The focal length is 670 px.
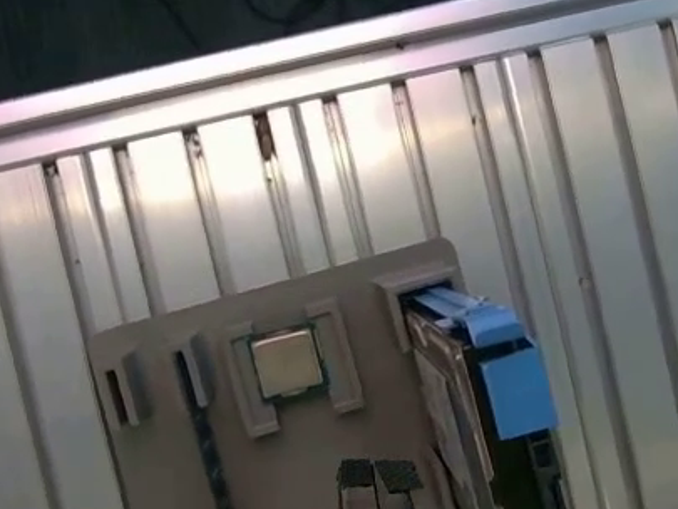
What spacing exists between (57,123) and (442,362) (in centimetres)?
25.4

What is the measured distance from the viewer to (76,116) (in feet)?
1.204

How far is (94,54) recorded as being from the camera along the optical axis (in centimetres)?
118.6

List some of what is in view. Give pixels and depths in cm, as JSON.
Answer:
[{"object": "disk", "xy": [469, 402], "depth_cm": 22.7}, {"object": "small square silver chip", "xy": [283, 364], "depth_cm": 35.1}]

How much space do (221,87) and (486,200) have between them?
0.532ft

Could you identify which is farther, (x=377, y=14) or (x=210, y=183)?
(x=377, y=14)

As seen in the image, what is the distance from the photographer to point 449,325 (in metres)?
0.237

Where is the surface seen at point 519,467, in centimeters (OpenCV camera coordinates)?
(6.0, 7.0, 22.1)

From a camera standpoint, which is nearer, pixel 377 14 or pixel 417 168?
pixel 417 168

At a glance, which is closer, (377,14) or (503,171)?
(503,171)

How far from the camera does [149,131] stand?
366 millimetres

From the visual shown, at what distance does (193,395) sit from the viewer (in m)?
0.344

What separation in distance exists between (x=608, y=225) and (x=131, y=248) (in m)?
0.270

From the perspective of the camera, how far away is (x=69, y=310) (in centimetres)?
36.6

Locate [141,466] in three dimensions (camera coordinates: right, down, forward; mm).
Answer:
(-108, 116, 364)

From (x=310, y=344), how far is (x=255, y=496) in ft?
0.299

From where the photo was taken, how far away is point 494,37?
0.373 meters

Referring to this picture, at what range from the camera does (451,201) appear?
0.375 m
